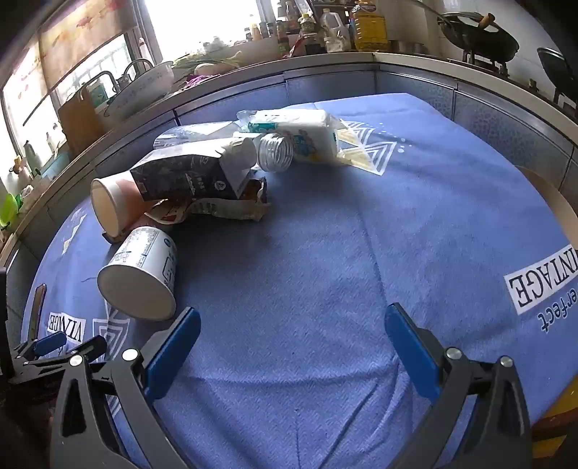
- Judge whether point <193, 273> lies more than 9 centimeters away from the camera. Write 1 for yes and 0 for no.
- 1
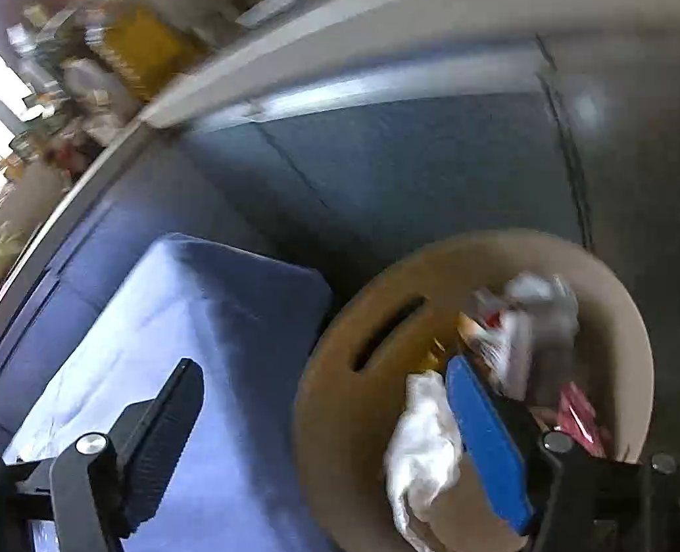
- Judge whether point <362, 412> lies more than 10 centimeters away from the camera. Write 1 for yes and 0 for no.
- 1
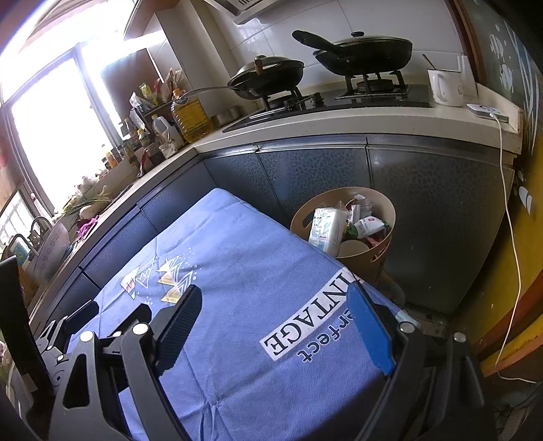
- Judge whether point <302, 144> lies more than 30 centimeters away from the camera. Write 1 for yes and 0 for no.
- 1
